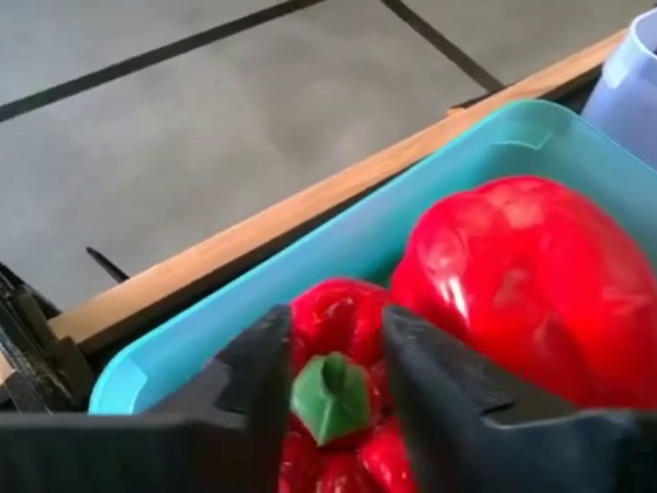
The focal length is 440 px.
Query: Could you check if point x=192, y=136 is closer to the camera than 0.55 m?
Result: nope
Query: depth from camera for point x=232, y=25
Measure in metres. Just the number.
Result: 1.635
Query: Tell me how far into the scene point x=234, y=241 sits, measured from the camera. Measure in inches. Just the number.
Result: 7.4
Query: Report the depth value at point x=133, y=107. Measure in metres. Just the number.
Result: 1.402
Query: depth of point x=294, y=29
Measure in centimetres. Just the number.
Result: 163.8
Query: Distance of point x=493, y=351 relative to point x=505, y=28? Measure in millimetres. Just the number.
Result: 1920
